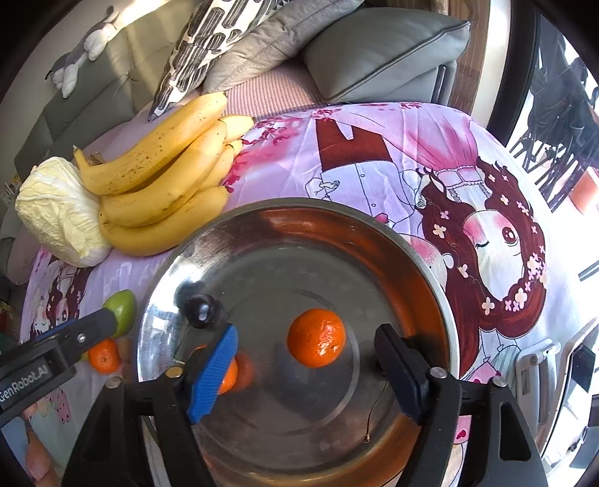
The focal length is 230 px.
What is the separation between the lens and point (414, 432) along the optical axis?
0.100 metres

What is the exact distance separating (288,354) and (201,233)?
0.373 ft

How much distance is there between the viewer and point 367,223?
0.151 m

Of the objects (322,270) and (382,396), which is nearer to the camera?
(382,396)

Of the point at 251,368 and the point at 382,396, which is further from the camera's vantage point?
the point at 251,368

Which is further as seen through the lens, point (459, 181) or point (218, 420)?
point (459, 181)

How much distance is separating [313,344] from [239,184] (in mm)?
187

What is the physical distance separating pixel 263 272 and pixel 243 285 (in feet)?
0.063

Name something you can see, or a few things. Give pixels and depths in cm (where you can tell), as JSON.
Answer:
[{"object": "steel bowl", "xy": [400, 279], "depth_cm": 14.5}, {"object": "napa cabbage", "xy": [59, 212]}]

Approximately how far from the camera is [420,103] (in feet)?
0.908

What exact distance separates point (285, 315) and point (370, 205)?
11.8cm

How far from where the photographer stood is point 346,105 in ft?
0.936

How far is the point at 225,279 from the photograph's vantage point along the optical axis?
0.183 metres

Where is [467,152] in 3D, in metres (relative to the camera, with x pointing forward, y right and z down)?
(0.203, 0.200, -0.137)

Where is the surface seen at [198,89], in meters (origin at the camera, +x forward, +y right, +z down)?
(0.376, -0.242, -0.404)

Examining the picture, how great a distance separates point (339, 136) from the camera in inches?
9.61

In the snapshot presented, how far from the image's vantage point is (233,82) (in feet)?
1.111

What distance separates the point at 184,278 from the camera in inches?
6.70
